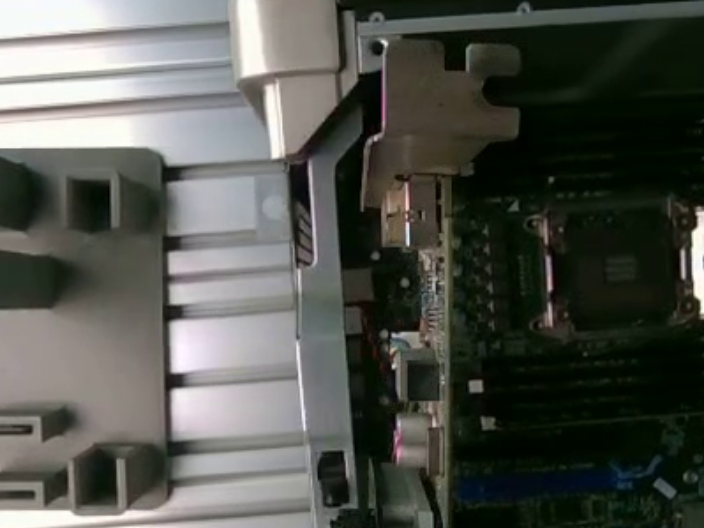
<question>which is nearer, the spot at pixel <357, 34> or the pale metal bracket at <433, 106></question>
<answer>pale metal bracket at <433, 106></answer>
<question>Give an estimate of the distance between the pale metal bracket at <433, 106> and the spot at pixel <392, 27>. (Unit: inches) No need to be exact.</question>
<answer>5</answer>
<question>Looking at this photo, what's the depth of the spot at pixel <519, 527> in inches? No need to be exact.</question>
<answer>15</answer>
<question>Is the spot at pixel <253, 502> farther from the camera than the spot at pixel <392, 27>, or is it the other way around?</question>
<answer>spot at pixel <253, 502></answer>
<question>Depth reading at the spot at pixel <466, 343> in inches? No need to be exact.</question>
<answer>15</answer>
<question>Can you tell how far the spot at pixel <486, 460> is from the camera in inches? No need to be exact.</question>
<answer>15</answer>
